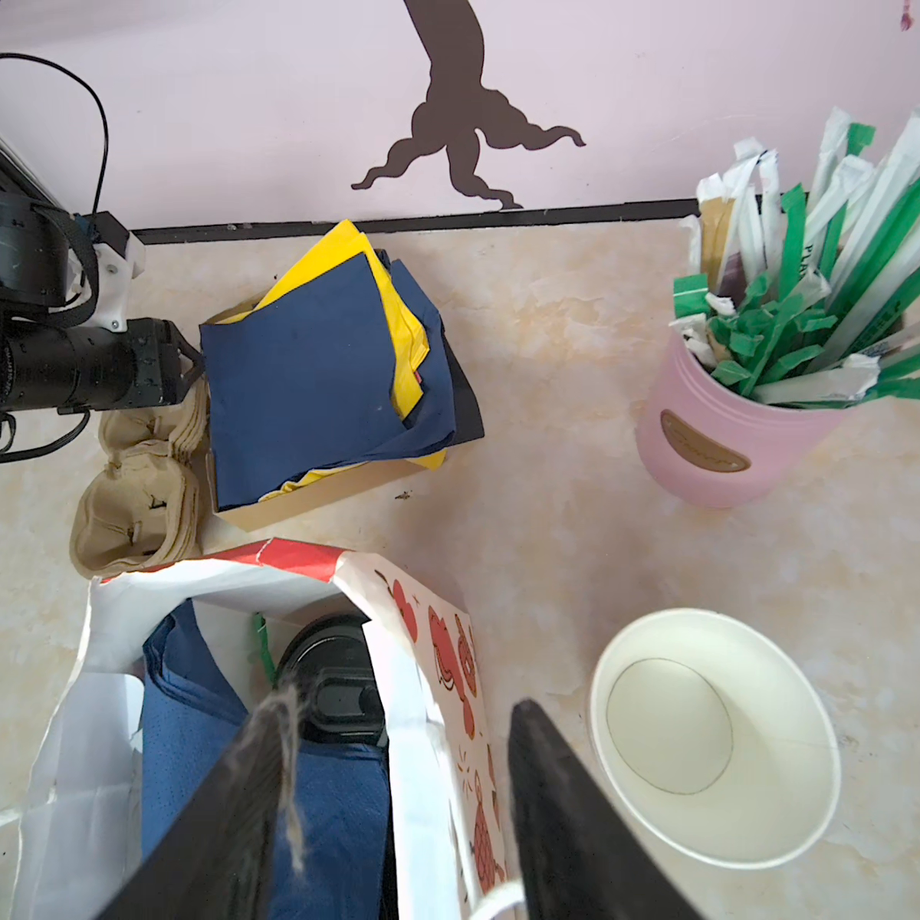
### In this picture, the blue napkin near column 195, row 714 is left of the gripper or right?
left

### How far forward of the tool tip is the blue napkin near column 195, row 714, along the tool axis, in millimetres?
82 millimetres

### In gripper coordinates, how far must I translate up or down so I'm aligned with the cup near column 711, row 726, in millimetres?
down 167 millimetres

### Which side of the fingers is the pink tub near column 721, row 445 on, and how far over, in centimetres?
right 20.5 centimetres

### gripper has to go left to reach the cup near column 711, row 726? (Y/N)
N

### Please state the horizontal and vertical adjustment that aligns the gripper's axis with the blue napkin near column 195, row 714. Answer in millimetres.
left 79 millimetres / down 105 millimetres

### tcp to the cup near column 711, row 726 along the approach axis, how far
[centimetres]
11.8 centimetres

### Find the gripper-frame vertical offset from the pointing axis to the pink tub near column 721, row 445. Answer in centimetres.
down 5.9 centimetres

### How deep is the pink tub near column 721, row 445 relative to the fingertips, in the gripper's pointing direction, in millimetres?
214 millimetres

